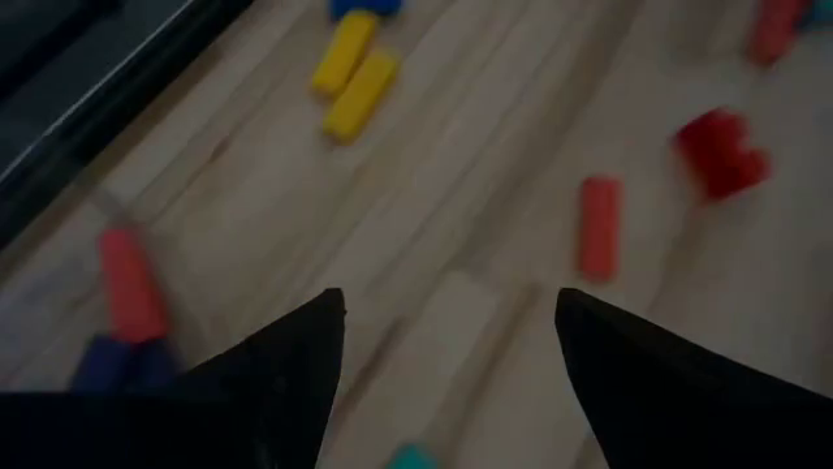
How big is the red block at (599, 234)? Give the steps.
Actual size: about 7.8 cm
Opposite edges: (598, 280), (601, 176)
Size in the image = sqrt((601 - 598)^2 + (280 - 176)^2) = 104 px
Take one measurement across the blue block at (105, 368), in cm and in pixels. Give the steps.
Actual size: about 2.4 cm
Opposite edges: (82, 361), (126, 375)
Size in the image = sqrt((126 - 82)^2 + (375 - 361)^2) = 46 px
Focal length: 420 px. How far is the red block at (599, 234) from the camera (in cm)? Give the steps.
Distance = focal length * actual size / size in the image = 420 * 7.8 / 104 = 31.5 cm
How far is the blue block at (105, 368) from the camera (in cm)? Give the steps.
Distance = focal length * actual size / size in the image = 420 * 2.4 / 46 = 21.9 cm
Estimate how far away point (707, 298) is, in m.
0.31
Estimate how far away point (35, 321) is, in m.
0.26
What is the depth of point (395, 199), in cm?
30.7
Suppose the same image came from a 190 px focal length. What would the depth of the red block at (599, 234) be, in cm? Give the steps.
Distance = focal length * actual size / size in the image = 190 * 7.8 / 104 = 14.2 cm
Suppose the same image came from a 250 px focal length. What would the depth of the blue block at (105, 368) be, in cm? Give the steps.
Distance = focal length * actual size / size in the image = 250 * 2.4 / 46 = 13.0 cm
